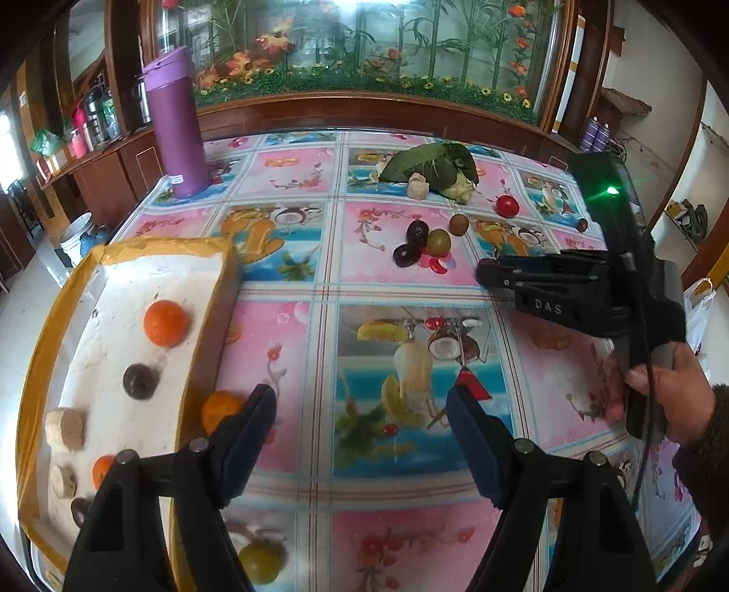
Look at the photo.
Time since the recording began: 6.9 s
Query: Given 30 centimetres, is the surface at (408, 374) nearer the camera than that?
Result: yes
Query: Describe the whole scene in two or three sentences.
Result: A table with a colourful, fruit-patterned covering holds a white tray with a yellow rim, a tall purple tumbler and a scattering of small round items. At the right, a person's hand holds a black device with a green light, and two dark gripper jaws reach in from the bottom. Behind the table are curved brown woodwork and a display of green plants and flowers.
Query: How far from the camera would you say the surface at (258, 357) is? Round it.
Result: 19 centimetres
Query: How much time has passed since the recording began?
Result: 6.9 seconds have passed since the recording began.
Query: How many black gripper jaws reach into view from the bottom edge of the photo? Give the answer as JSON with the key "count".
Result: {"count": 2}
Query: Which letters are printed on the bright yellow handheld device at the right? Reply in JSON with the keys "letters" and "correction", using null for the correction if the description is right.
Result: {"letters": "DAS", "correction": "The handheld device is black, not bright yellow."}
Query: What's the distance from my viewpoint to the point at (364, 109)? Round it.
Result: 91 centimetres
